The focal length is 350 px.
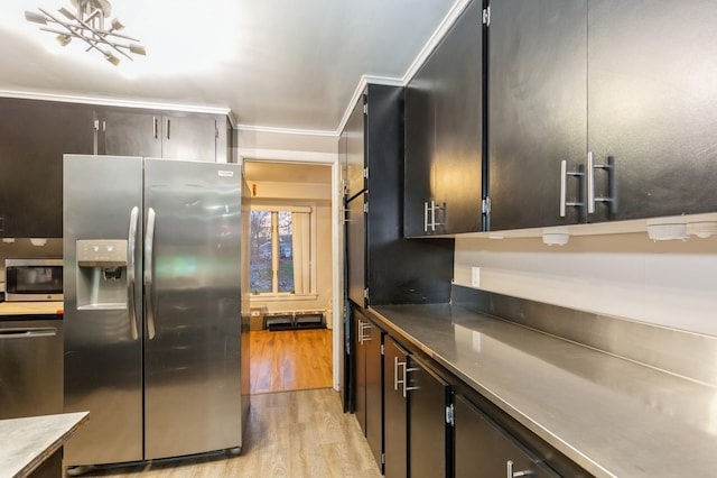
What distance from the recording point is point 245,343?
8.37ft

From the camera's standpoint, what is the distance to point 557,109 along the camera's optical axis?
0.99 meters

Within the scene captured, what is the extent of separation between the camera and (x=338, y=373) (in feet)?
10.5

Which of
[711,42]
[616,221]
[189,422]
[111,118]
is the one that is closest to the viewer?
[711,42]

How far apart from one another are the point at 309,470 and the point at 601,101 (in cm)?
231

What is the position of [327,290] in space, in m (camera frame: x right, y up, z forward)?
(-0.51, -0.85, 5.75)

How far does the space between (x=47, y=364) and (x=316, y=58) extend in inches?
101

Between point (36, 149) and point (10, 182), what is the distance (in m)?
0.29

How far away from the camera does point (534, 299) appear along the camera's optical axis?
1.60 meters

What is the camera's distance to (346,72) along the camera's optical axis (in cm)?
216

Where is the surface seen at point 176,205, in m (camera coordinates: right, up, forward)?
(-1.13, 0.20, 2.14)

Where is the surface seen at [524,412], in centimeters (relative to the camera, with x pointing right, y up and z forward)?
(39, -40, 80)

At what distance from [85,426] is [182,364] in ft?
2.08

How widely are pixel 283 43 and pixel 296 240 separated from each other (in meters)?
4.02

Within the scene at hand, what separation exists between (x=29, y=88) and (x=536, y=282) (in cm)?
341

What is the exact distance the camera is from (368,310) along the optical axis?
220 centimetres

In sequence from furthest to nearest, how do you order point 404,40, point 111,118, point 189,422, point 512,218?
point 111,118 → point 189,422 → point 404,40 → point 512,218

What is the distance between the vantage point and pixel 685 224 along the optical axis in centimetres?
89

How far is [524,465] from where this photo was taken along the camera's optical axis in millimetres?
804

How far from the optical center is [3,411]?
221cm

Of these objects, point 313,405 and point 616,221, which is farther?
point 313,405

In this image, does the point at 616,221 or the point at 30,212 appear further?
the point at 30,212

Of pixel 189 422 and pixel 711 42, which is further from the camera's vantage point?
pixel 189 422
